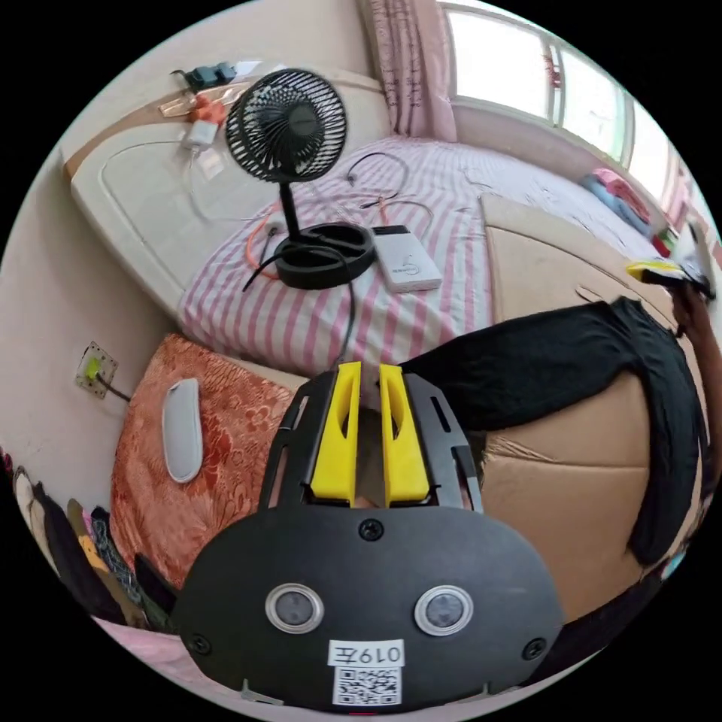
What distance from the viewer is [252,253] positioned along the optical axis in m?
0.431

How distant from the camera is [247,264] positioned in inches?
16.48

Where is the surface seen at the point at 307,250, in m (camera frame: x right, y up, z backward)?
(-0.107, 0.222, -0.365)

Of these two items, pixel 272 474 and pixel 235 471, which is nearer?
pixel 272 474

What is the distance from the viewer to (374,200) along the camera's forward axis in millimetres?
548

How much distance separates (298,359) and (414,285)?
0.243 m

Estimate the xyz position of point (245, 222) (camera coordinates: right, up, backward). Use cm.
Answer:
(-34.7, 42.4, -48.4)

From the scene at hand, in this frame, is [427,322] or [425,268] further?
[425,268]

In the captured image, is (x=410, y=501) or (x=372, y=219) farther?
(x=372, y=219)

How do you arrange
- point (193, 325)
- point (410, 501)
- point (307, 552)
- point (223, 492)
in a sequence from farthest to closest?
point (193, 325), point (223, 492), point (410, 501), point (307, 552)

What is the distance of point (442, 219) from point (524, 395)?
50.6 cm

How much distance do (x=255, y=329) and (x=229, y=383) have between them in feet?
0.373

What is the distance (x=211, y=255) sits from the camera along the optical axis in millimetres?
434

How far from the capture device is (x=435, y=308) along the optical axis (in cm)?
32.8

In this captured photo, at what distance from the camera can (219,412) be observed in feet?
1.066

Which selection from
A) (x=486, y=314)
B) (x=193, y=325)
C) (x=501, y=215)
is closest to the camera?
(x=486, y=314)

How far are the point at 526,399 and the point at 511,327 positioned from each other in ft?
0.404

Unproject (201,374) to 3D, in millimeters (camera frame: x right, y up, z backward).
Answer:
(-336, -17, -365)

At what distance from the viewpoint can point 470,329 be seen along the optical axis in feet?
1.036

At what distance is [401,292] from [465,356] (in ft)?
0.516

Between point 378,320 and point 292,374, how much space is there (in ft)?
0.592

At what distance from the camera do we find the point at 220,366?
36.6 cm

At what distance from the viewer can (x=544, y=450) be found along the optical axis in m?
0.209
